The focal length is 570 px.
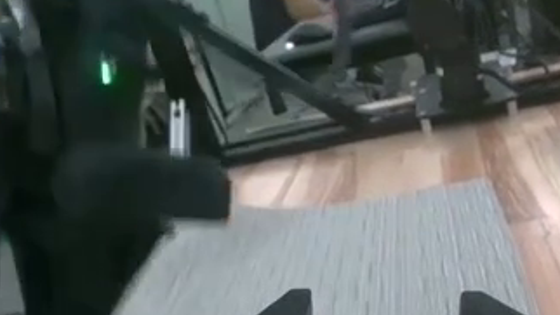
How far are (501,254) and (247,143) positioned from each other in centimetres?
49.2

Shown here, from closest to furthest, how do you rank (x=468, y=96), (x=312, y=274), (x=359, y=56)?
(x=312, y=274) → (x=468, y=96) → (x=359, y=56)

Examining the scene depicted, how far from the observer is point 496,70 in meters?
0.723

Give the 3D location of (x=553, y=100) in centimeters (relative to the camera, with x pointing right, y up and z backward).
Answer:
(34.2, 7.2, -68.3)

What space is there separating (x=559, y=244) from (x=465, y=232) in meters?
0.076

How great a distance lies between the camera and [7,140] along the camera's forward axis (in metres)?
0.234

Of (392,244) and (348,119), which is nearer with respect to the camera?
(392,244)

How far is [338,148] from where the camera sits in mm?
756

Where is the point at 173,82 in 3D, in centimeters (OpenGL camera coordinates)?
(-13.7, 9.6, -76.9)

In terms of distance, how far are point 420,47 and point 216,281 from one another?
391 mm

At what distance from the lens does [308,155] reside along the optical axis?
30.25 inches

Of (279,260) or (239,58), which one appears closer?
(279,260)

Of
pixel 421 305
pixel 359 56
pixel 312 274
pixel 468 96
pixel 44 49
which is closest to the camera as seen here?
pixel 44 49

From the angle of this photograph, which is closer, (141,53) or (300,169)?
(141,53)

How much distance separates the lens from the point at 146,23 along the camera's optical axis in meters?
0.264

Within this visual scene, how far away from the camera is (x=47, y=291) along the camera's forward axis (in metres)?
0.246

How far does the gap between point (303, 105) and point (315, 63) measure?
0.366 metres

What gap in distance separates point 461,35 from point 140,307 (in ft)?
1.548

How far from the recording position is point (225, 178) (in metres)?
0.222

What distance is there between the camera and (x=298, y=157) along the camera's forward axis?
2.538ft

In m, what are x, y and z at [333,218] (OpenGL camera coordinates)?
(0.053, -0.060, -0.546)

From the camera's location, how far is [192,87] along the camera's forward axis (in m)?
0.773

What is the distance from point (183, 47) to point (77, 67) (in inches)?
20.60
